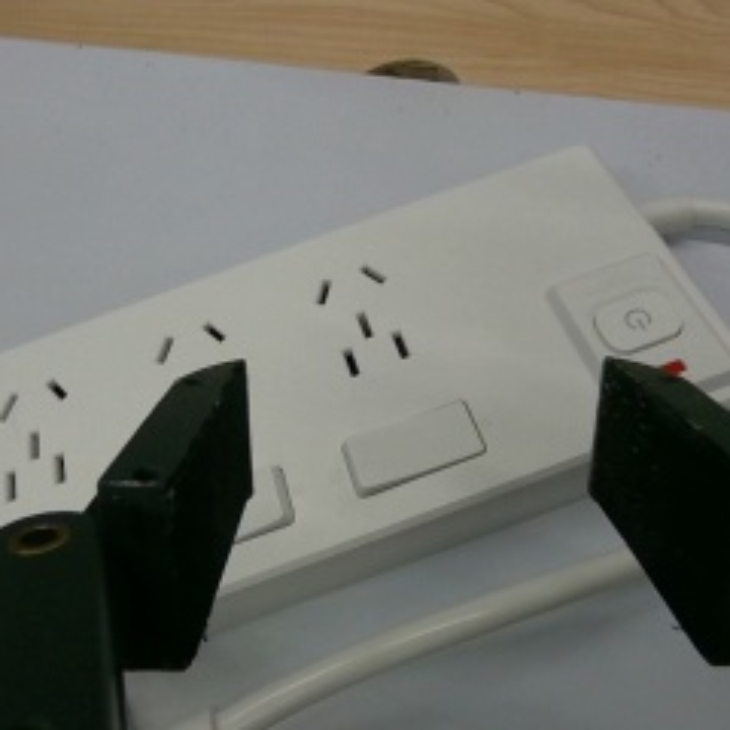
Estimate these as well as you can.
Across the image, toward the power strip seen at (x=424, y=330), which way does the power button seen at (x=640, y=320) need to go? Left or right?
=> left
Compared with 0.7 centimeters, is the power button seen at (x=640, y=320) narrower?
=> no
